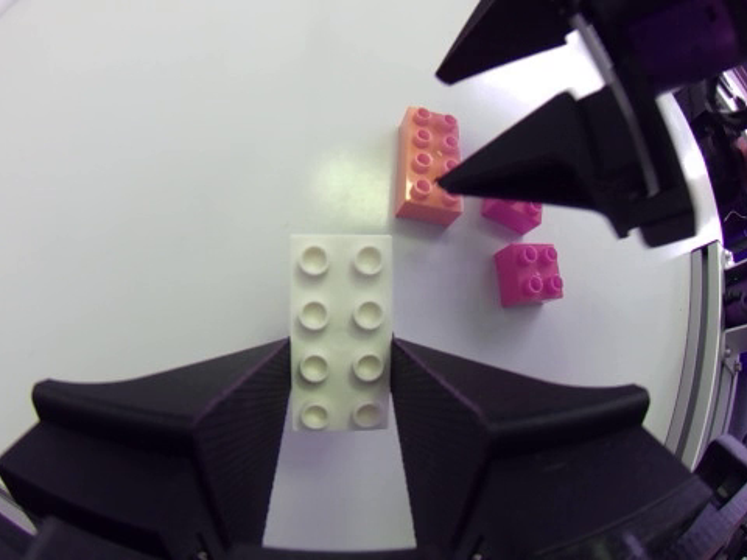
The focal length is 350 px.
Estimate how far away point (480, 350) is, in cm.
16.9
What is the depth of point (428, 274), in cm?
17.7
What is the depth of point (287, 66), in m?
0.209
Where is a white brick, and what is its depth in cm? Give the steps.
Location: (343, 330)
Opposite edges: (290, 332), (391, 332)
Size in pixels = 391 - 290 = 101 px
Real size ~ 3.2 cm
Depth = focal length * real size / size in pixels = 350 * 3.2 / 101 = 11.1 cm
